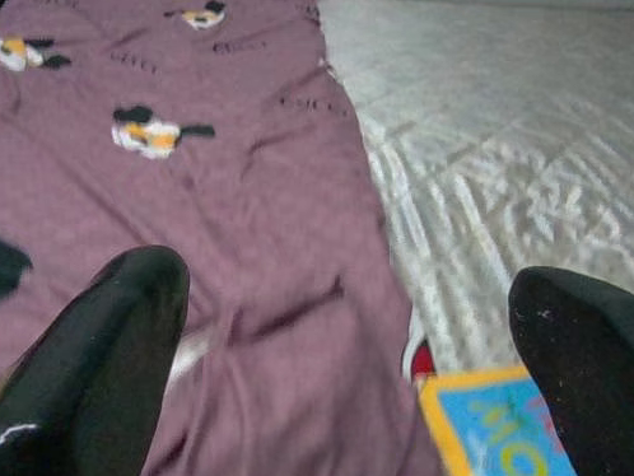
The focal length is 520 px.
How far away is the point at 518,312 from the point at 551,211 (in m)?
0.562

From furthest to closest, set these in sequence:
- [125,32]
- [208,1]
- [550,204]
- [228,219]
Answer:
[208,1] > [125,32] > [550,204] > [228,219]

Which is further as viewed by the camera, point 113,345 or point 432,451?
point 432,451

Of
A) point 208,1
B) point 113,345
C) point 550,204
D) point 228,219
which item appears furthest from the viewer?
point 208,1

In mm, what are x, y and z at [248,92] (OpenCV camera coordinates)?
(-97, -208, 743)

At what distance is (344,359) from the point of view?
1.064ft

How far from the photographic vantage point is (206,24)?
37.35 inches

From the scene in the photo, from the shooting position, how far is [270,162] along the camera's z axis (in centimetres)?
60.1

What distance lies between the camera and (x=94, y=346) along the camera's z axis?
0.215 feet

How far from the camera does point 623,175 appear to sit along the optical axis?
0.694m

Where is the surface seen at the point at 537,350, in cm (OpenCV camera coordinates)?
(3.9, 2.0, 9.2)

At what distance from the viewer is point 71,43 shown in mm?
842

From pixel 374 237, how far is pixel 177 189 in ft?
0.710

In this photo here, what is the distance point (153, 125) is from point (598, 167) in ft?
1.950

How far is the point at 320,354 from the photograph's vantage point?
0.323 metres

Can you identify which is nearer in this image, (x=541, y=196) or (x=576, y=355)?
(x=576, y=355)

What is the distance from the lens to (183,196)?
0.537m

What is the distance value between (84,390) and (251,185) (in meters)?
0.509

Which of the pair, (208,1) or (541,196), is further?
(208,1)

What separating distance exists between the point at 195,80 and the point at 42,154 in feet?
0.861

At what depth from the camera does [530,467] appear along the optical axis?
1.126ft

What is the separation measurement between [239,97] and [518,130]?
41.4cm

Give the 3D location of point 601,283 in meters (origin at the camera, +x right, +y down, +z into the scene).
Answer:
(0.045, 0.007, 0.081)
